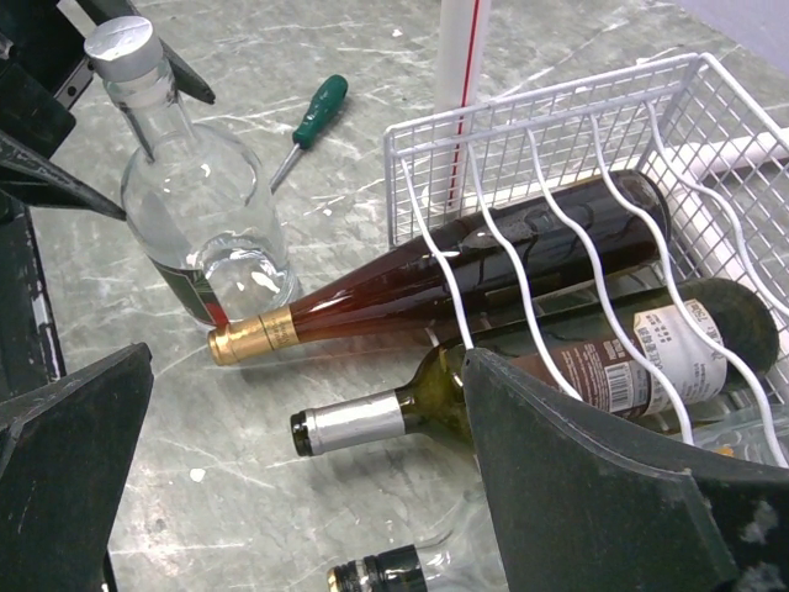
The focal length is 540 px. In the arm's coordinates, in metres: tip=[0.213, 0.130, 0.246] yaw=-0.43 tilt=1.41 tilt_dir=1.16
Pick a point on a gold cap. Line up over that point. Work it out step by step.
Gold cap: pixel (247, 338)
Going straight down, the gripper lands at: (356, 505)
Gap right in the image ≈ -0.071 m
Gap up in the image ≈ 0.105 m
Image right, in the arm's axes = (cos(yaw), sin(yaw)) = (cos(-0.43), sin(-0.43)) = (0.909, -0.417)
Image up, in the arm's axes = (-sin(yaw), cos(yaw)) = (0.417, 0.909)
Move = gap right × image right + gap up × image up = -0.071 × (0.909, -0.417) + 0.105 × (0.417, 0.909) = (-0.021, 0.125) m
Target = tip + move = (0.213, 0.130) + (-0.021, 0.125) = (0.192, 0.255) m
Distance to move = √((-0.021)² + 0.125²) = 0.127 m
Already lined up (within 0.02 m)? 0.127 ≥ 0.02, so no
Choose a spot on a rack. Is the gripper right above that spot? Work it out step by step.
Rack: pixel (661, 117)
Going straight down, the gripper lands at: (356, 505)
Gap right in the image ≈ 0.213 m
Gap up in the image ≈ 0.215 m
Image right, in the arm's axes = (cos(yaw), sin(yaw)) = (cos(-0.43), sin(-0.43)) = (0.909, -0.417)
Image up, in the arm's axes = (-sin(yaw), cos(yaw)) = (0.417, 0.909)
Move = gap right × image right + gap up × image up = 0.213 × (0.909, -0.417) + 0.215 × (0.417, 0.909) = (0.283, 0.107) m
Target = tip + move = (0.213, 0.130) + (0.283, 0.107) = (0.496, 0.237) m
Distance to move = √(0.283² + 0.107²) = 0.303 m
Lined up (within 0.02 m)? 0.303 ≥ 0.02, so no
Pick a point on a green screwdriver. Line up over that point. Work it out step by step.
Green screwdriver: pixel (327, 99)
Going straight down, the gripper lands at: (356, 505)
Gap right in the image ≈ -0.015 m
Gap up in the image ≈ 0.369 m
Image right, in the arm's axes = (cos(yaw), sin(yaw)) = (cos(-0.43), sin(-0.43)) = (0.909, -0.417)
Image up, in the arm's axes = (-sin(yaw), cos(yaw)) = (0.417, 0.909)
Move = gap right × image right + gap up × image up = -0.015 × (0.909, -0.417) + 0.369 × (0.417, 0.909) = (0.140, 0.342) m
Target = tip + move = (0.213, 0.130) + (0.140, 0.342) = (0.353, 0.472) m
Distance to move = √(0.140² + 0.342²) = 0.370 m
Already lined up (within 0.02 m)? 0.370 ≥ 0.02, so no
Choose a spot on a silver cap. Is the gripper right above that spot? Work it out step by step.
Silver cap: pixel (123, 46)
Going straight down, the gripper lands at: (356, 505)
Gap right in the image ≈ -0.085 m
Gap up in the image ≈ 0.156 m
Image right, in the arm's axes = (cos(yaw), sin(yaw)) = (cos(-0.43), sin(-0.43)) = (0.909, -0.417)
Image up, in the arm's axes = (-sin(yaw), cos(yaw)) = (0.417, 0.909)
Move = gap right × image right + gap up × image up = -0.085 × (0.909, -0.417) + 0.156 × (0.417, 0.909) = (-0.012, 0.177) m
Target = tip + move = (0.213, 0.130) + (-0.012, 0.177) = (0.201, 0.307) m
Distance to move = √((-0.012)² + 0.177²) = 0.177 m
Lined up (within 0.02 m)? 0.177 ≥ 0.02, so no
